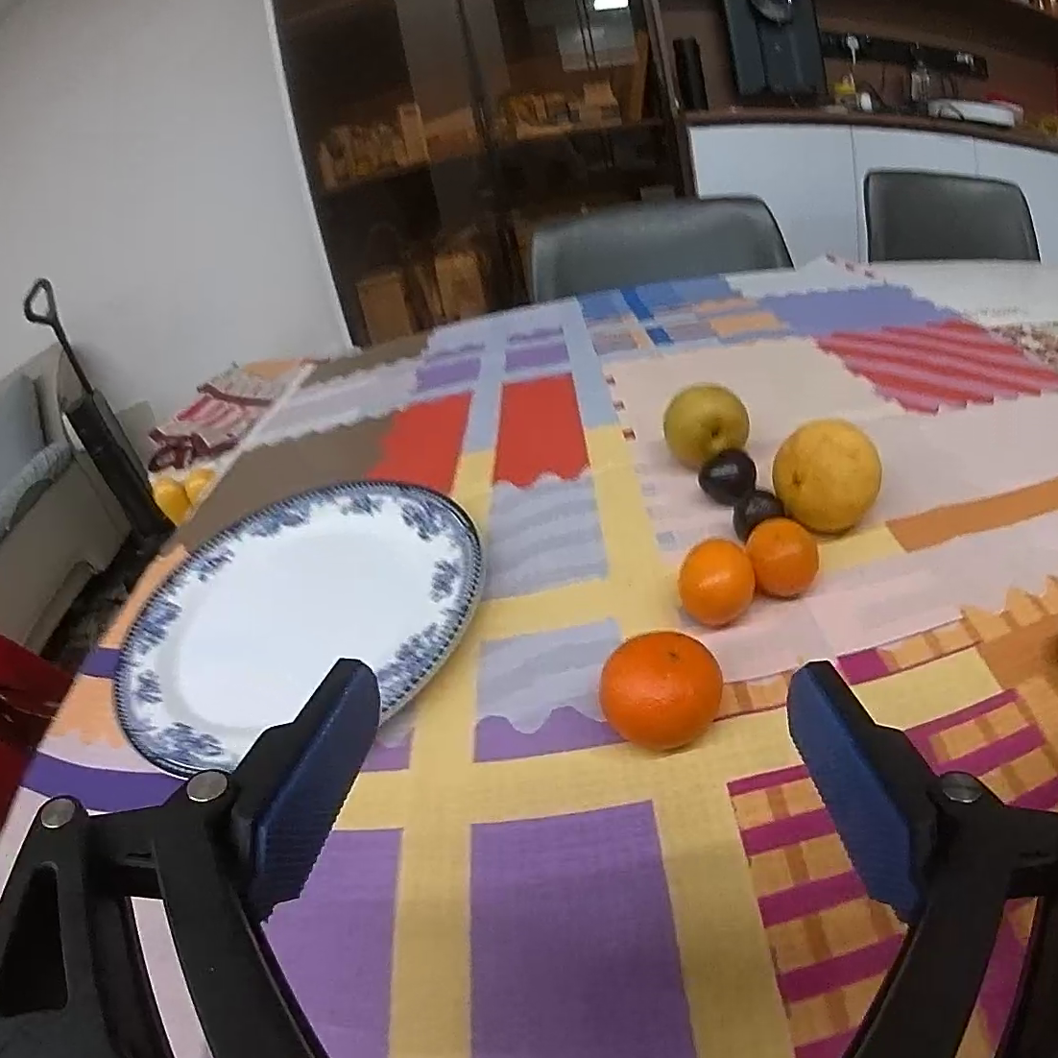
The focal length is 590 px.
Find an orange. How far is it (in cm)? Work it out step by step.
Location: (661, 681)
Edge pixels: (599, 690), (721, 690)
Span in pixels = 721 - 599 = 122 px
Physical span ≈ 3.9 cm
Depth = focal length × physical span / span in pixels = 590 × 3.9 / 122 = 18.9 cm
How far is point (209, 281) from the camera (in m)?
1.394
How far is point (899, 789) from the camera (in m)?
0.068
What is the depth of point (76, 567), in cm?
140.2
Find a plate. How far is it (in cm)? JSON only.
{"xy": [368, 568], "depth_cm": 29.3}
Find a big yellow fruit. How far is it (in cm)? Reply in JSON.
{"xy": [827, 473], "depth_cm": 23.7}
